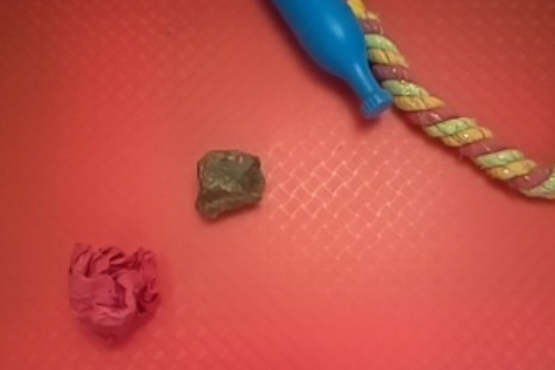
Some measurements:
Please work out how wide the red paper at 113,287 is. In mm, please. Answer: About 44 millimetres.
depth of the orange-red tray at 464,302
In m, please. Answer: About 0.295 metres.
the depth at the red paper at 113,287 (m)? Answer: About 0.260 metres.
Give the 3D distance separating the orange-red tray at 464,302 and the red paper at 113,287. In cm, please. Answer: About 18.1 centimetres.
